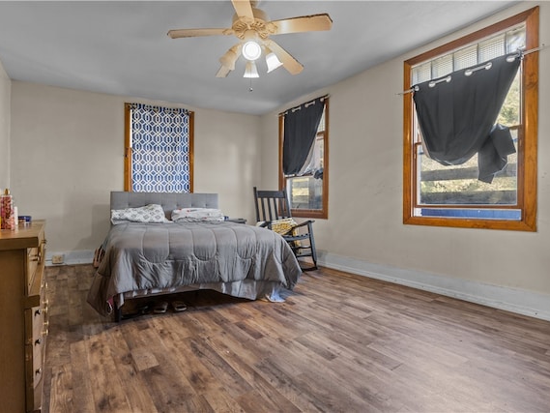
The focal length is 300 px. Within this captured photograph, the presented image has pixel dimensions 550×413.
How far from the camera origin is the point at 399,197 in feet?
10.7

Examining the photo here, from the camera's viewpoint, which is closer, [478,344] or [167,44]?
[478,344]

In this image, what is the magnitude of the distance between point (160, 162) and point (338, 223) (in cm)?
283

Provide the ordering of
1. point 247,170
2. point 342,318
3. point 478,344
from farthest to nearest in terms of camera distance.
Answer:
point 247,170, point 342,318, point 478,344

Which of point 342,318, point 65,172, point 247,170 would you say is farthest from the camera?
point 247,170

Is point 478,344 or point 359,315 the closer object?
point 478,344

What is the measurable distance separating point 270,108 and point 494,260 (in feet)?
12.5

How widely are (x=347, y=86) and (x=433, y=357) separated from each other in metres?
3.19

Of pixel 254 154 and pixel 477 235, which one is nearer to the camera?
pixel 477 235

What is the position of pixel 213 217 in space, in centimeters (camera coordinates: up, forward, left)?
(-15, 413, 87)

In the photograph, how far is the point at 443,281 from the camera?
2.89m

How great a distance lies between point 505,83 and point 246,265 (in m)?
2.57

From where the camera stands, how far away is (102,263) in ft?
7.06

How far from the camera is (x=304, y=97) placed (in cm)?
448

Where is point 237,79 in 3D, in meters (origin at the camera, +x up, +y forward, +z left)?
(1.62, 3.78, 0.49)

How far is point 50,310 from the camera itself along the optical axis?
2289 mm

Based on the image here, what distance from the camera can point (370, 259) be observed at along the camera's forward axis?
3.56 m

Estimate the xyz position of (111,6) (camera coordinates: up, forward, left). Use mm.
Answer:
(1580, 2285, 1292)

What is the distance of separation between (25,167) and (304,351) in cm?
418

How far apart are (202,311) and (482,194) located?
8.53 feet

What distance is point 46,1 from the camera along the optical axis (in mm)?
2206

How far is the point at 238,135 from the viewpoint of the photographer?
17.4ft

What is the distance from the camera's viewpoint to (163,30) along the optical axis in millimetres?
2645
